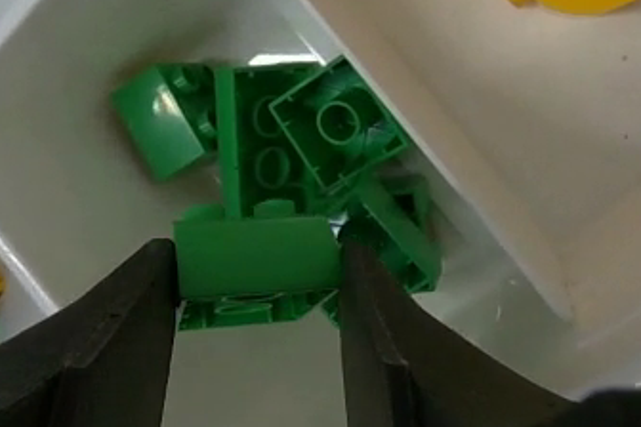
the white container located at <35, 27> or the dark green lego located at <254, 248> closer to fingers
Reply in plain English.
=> Between the white container located at <35, 27> and the dark green lego located at <254, 248>, my fingertips are closest to the dark green lego.
